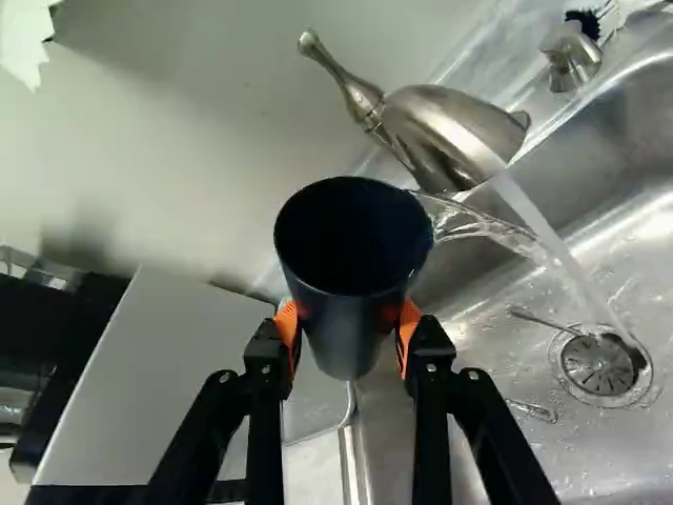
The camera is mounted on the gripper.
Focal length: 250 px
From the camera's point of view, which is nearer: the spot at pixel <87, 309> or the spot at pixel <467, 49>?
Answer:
The spot at pixel <467, 49>
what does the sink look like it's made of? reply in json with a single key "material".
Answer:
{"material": "metal"}
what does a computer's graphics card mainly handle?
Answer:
rendering images and video
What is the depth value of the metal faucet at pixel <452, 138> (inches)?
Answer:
5.8 in
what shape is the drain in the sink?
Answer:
the drain is round.
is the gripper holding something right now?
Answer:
yes, it is
